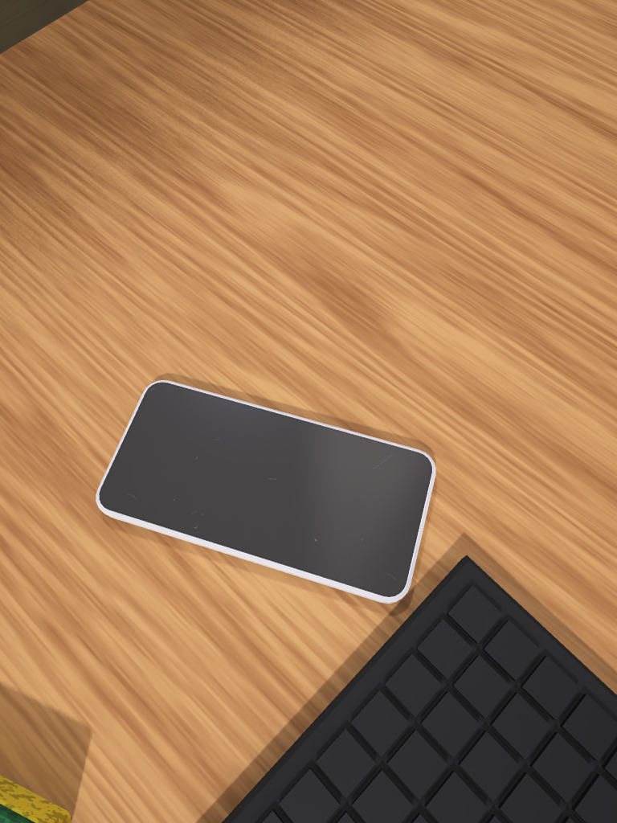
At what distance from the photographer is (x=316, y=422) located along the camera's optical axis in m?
0.284

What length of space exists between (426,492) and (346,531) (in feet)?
0.136

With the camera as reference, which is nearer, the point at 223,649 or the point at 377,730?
the point at 377,730

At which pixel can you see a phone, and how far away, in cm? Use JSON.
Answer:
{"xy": [271, 489], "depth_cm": 27.0}

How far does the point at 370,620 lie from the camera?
0.832ft

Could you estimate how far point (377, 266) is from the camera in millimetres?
331

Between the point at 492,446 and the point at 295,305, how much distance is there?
12.9 cm

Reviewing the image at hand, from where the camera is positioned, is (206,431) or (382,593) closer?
(382,593)

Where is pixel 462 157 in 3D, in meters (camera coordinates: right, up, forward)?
(0.097, 0.160, 0.364)

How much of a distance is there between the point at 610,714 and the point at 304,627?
12.5 centimetres

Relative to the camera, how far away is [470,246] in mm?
336

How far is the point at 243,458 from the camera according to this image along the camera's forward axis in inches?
10.88

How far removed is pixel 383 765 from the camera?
0.219 m

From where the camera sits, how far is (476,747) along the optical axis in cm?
21.8

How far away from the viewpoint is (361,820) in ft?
0.696

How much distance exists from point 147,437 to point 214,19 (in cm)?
33.3

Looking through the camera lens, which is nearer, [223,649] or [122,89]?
[223,649]

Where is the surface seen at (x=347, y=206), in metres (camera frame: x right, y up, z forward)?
(0.024, 0.124, 0.349)
